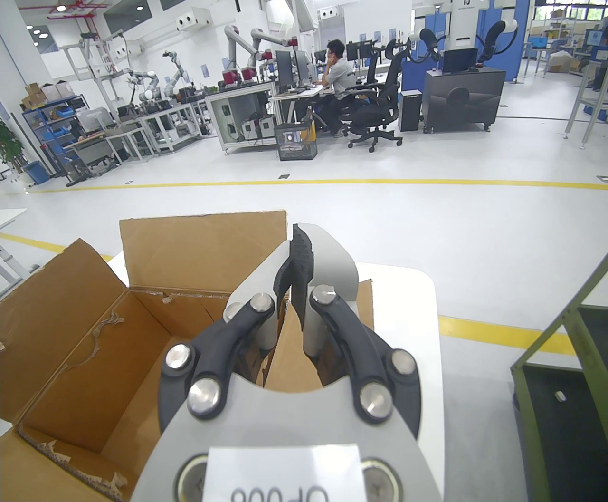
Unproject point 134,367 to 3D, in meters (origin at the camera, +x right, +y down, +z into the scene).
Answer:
(-0.270, 0.210, 0.370)

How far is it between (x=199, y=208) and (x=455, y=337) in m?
2.267

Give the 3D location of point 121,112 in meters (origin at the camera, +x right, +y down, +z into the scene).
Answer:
(-3.439, -2.573, 4.313)

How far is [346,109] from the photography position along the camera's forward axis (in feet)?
10.082

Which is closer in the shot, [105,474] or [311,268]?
[311,268]

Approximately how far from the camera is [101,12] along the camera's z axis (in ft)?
15.760

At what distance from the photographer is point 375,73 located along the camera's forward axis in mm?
2892

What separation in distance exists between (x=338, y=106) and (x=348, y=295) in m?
3.677

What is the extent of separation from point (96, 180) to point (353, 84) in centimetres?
438.8

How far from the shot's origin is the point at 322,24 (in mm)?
4883

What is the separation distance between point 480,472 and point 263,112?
13.207 feet

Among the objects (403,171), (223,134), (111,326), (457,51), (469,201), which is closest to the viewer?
(111,326)

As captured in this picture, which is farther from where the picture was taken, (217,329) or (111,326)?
(111,326)

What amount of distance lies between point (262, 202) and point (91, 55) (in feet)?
16.361

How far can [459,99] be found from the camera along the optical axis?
250.6 cm

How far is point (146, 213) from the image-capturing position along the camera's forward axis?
243.7 centimetres

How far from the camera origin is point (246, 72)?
10.981 feet

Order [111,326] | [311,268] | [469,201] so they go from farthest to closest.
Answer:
1. [469,201]
2. [111,326]
3. [311,268]

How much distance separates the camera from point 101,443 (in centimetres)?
30.7

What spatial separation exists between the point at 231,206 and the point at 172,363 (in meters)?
2.253

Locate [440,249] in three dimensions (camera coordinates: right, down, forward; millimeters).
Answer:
(870, 41, 1336)

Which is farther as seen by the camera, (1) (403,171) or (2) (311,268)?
(1) (403,171)

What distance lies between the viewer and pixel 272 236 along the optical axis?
30.3 cm
